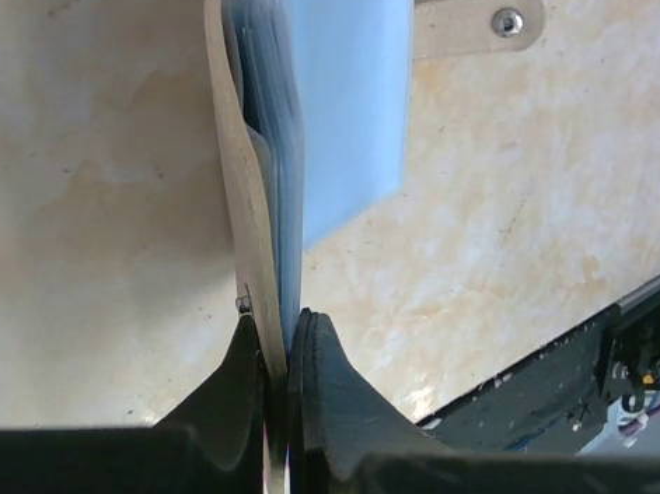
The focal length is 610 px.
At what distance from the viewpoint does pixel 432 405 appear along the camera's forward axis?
0.32 m

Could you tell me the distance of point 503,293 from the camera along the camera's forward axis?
13.12 inches

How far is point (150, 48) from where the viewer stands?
161 mm

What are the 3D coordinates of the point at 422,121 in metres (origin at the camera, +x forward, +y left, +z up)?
(0.246, -0.036, 0.050)

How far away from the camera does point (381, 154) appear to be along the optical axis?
8.03 inches

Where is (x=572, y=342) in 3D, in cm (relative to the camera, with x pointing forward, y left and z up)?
(41.2, -16.0, -6.3)

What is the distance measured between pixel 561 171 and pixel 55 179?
267 millimetres

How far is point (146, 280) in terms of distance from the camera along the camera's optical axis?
18.2 centimetres

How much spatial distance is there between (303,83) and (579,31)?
0.20m

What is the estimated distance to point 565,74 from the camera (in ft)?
1.01

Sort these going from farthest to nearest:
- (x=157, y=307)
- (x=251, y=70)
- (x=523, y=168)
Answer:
(x=523, y=168), (x=157, y=307), (x=251, y=70)

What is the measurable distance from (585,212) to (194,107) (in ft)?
0.89

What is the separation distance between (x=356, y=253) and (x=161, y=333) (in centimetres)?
8.6

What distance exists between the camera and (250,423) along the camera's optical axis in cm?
8.2

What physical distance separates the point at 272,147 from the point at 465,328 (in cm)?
21.2

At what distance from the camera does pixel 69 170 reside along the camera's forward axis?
15.6cm

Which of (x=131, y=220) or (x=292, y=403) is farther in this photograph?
(x=131, y=220)

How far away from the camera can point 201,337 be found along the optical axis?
20.3 centimetres

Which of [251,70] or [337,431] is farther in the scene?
[251,70]

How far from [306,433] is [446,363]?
0.24 m

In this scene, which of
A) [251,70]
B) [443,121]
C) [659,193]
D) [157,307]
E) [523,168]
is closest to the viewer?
[251,70]

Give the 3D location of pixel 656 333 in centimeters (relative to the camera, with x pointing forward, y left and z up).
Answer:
(48.1, -25.0, -6.7)

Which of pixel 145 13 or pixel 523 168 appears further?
pixel 523 168
